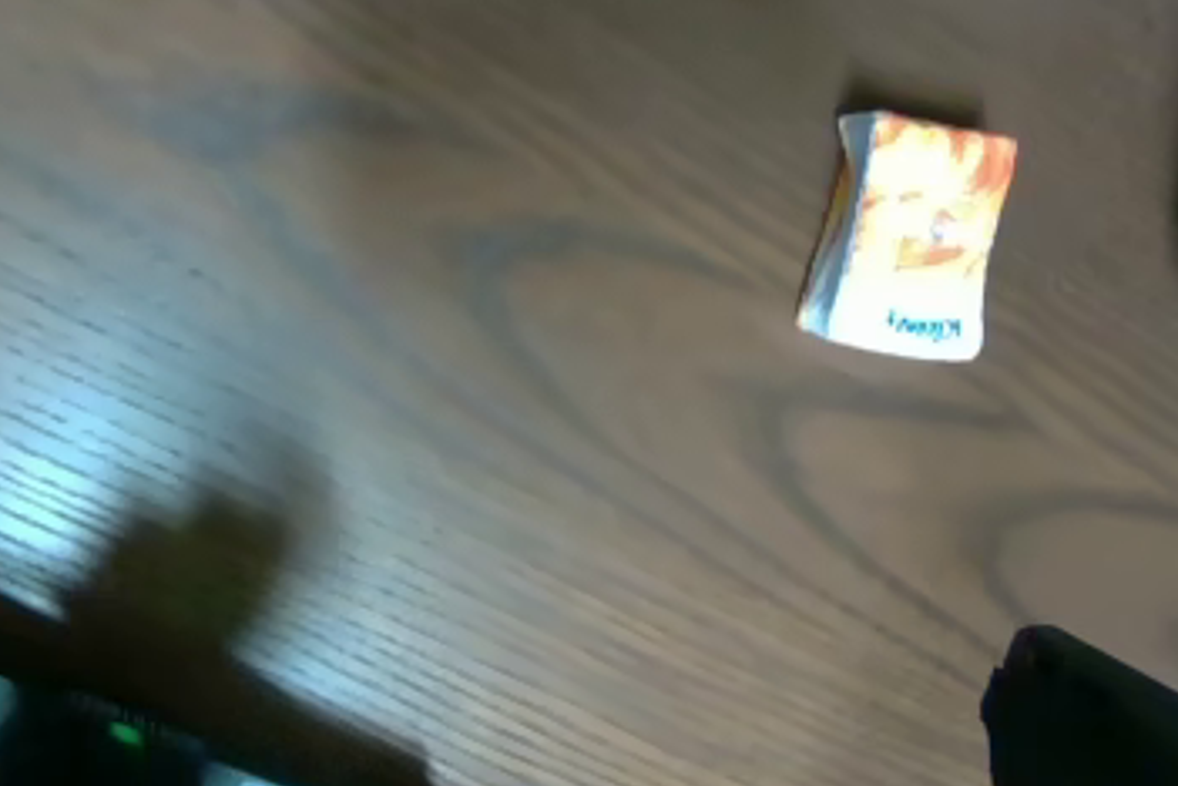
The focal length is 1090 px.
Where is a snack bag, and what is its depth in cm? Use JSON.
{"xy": [927, 176], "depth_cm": 33.6}
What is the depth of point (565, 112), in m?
0.349
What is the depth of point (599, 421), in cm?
35.9
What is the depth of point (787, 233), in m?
0.365
